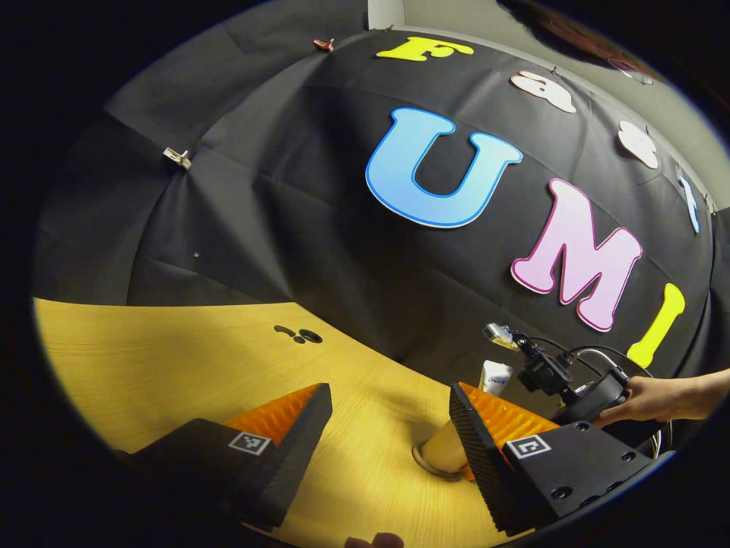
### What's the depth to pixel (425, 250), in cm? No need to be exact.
About 51cm

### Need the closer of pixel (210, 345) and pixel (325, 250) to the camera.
Pixel (210, 345)

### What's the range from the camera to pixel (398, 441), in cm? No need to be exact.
About 25cm

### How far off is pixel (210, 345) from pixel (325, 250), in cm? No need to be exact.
About 37cm

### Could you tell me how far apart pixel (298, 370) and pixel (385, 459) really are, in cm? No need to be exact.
About 20cm

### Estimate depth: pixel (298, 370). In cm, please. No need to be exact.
About 34cm

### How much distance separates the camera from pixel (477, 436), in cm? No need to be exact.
About 8cm

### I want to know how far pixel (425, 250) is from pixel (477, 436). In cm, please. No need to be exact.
About 46cm

